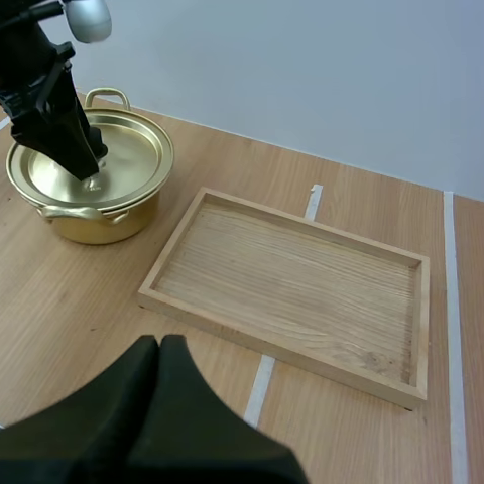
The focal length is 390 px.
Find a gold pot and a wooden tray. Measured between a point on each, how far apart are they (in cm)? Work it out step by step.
Gold pot: at (103, 209), depth ≈ 35.8 cm
Wooden tray: at (331, 301), depth ≈ 38.6 cm
Offset across the image ≈ 23.5 cm
Depth offset = 38.6 - 35.8 = 2.8 cm
Total distance = √(offset across the image² + depth offset²) = √(23.5² + 2.8²) = 23.7 cm
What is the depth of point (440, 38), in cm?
39.3
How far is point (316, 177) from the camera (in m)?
0.52
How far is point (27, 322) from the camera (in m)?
0.36
